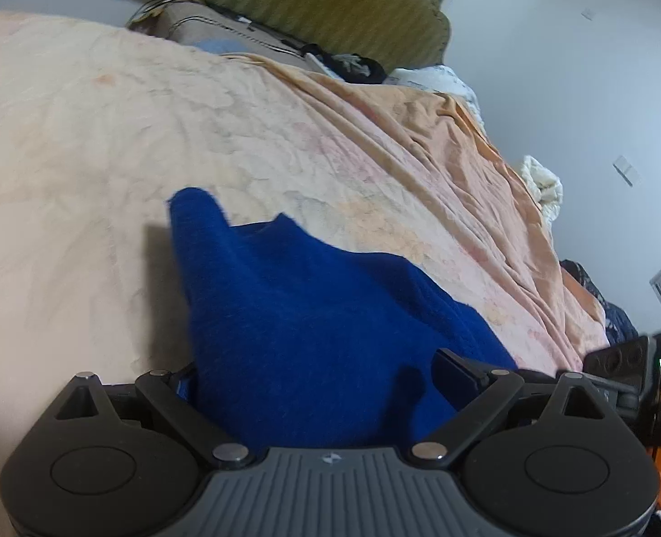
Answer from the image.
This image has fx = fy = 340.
The range from the camera to the pale wall near (583,83) is 1349 millimeters.
The pale wall near (583,83) lies at a distance from the spot at (377,120) of about 1845 millimeters.
Looking through the camera, the spot at (238,115) is about 315 millimeters away.
